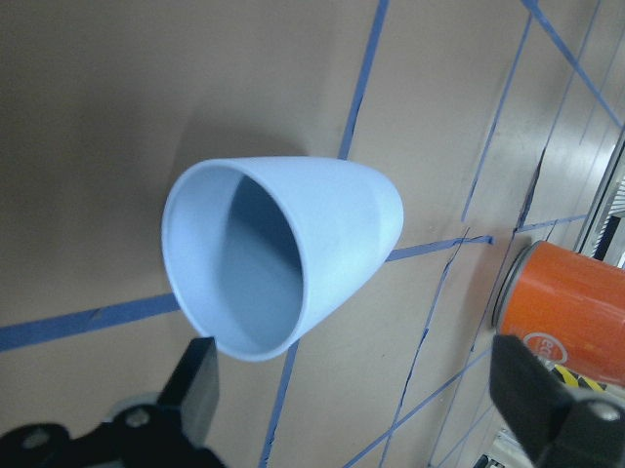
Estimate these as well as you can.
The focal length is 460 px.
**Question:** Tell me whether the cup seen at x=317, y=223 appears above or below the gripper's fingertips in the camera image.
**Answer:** above

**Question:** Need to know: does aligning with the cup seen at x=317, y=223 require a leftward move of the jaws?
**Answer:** yes

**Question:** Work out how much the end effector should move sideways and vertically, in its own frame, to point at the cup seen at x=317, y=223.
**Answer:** 0.5 inches left, then 1.6 inches up

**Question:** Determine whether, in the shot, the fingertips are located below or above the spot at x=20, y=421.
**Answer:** above

